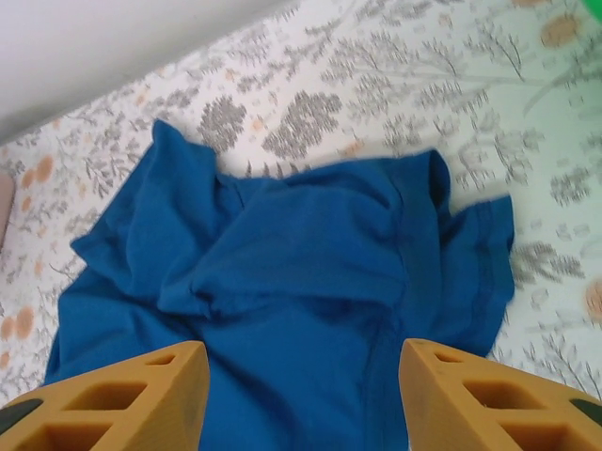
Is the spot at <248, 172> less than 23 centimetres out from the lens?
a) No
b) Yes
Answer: a) No
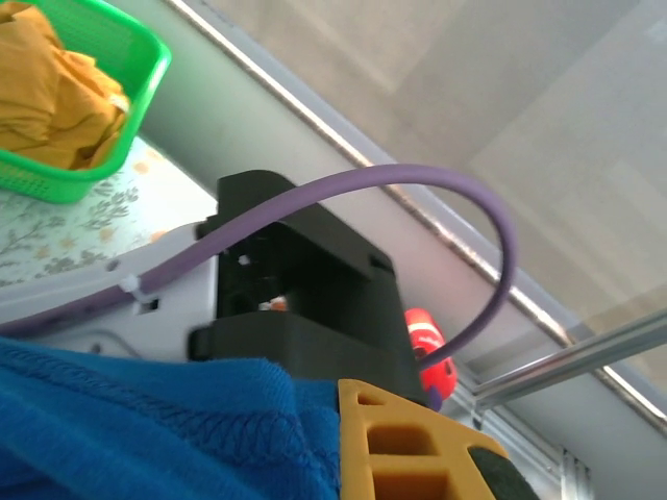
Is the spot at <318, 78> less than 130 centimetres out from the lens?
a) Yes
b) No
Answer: a) Yes
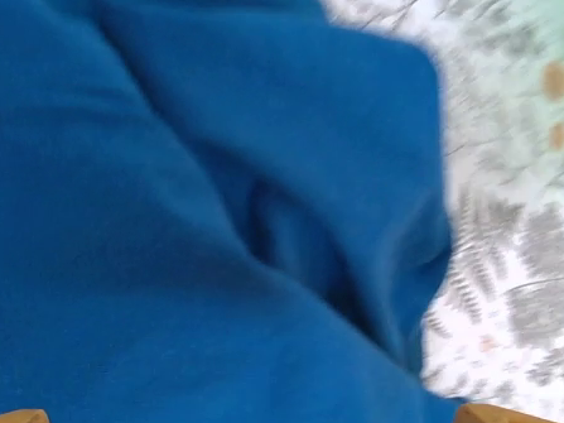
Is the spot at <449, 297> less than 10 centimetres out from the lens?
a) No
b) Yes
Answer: a) No
